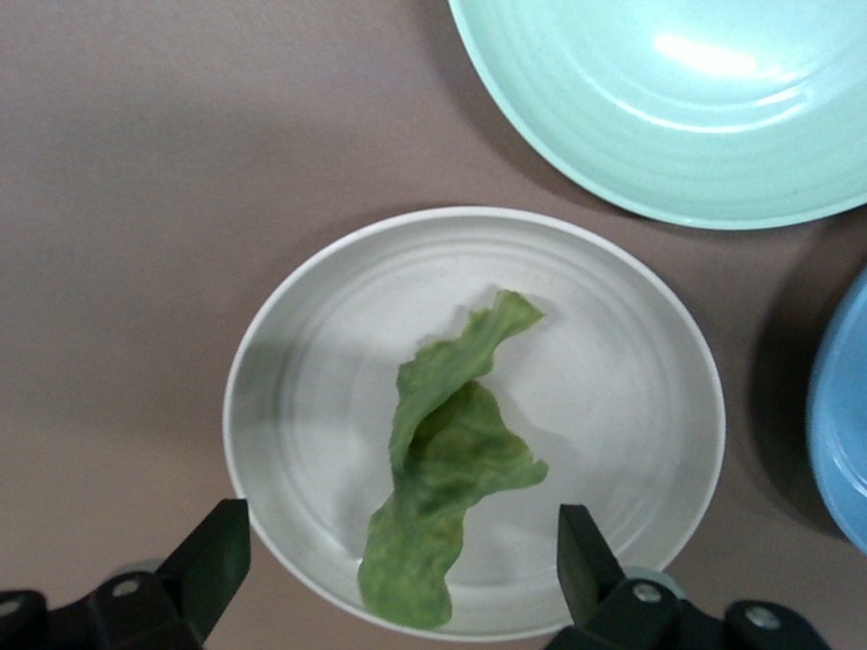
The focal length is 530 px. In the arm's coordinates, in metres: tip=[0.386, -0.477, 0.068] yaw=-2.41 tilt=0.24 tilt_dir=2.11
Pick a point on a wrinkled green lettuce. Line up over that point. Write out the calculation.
Wrinkled green lettuce: pixel (455, 454)
Where the gripper would land: (414, 465)
Gap right in the image ≈ 0.016 m
Gap up in the image ≈ 0.003 m
Image right, in the arm's axes = (cos(yaw), sin(yaw)) = (cos(-2.41), sin(-2.41)) = (-0.744, -0.668)
Image up, in the arm's axes = (-sin(yaw), cos(yaw)) = (0.668, -0.744)
Move = gap right * image right + gap up * image up = 0.016 * (-0.744, -0.668) + 0.003 * (0.668, -0.744) = (-0.010, -0.013) m
Goal = tip + move = (0.386, -0.477) + (-0.010, -0.013) = (0.376, -0.490) m
Distance to move = sqrt((-0.010)^2 + (-0.013)^2) = 0.016 m
Lined up before moving (within 0.02 m)? 0.016 < 0.02, so yes
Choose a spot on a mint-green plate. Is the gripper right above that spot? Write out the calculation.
Mint-green plate: pixel (696, 114)
Where the gripper would land: (414, 465)
Gap right in the image ≈ 0.098 m
Gap up in the image ≈ 0.123 m
Image right, in the arm's axes = (cos(yaw), sin(yaw)) = (cos(-2.41), sin(-2.41)) = (-0.744, -0.668)
Image up, in the arm's axes = (-sin(yaw), cos(yaw)) = (0.668, -0.744)
Move = gap right * image right + gap up * image up = 0.098 * (-0.744, -0.668) + 0.123 * (0.668, -0.744) = (0.009, -0.157) m
Goal = tip + move = (0.386, -0.477) + (0.009, -0.157) = (0.395, -0.634) m
Distance to move = sqrt(0.009^2 + (-0.157)^2) = 0.157 m
Lined up (within 0.02 m)? 0.157 >= 0.02, so no
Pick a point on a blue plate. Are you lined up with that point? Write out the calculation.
Blue plate: pixel (837, 386)
Where the gripper would land: (414, 465)
Gap right in the image ≈ 0.165 m
Gap up in the image ≈ 0.024 m
Image right, in the arm's axes = (cos(yaw), sin(yaw)) = (cos(-2.41), sin(-2.41)) = (-0.744, -0.668)
Image up, in the arm's axes = (-sin(yaw), cos(yaw)) = (0.668, -0.744)
Move = gap right * image right + gap up * image up = 0.165 * (-0.744, -0.668) + 0.024 * (0.668, -0.744) = (-0.107, -0.128) m
Goal = tip + move = (0.386, -0.477) + (-0.107, -0.128) = (0.279, -0.605) m
Distance to move = sqrt((-0.107)^2 + (-0.128)^2) = 0.167 m
Lined up (within 0.02 m)? 0.167 >= 0.02, so no
